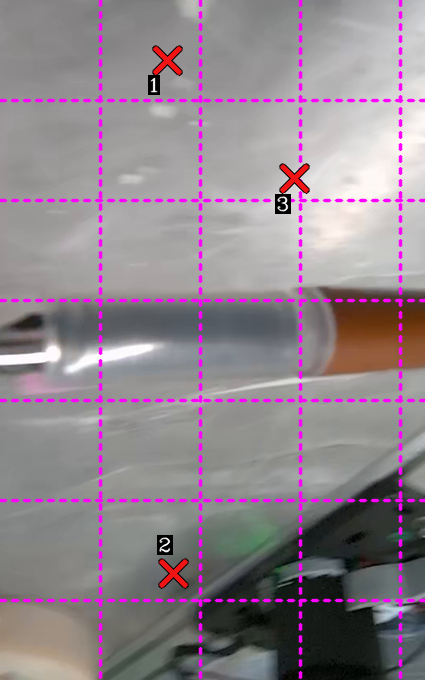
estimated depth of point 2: 37.3 centimetres.
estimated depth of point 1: 17.3 centimetres.
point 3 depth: 19.5 centimetres.
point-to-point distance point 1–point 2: 31.9 centimetres.
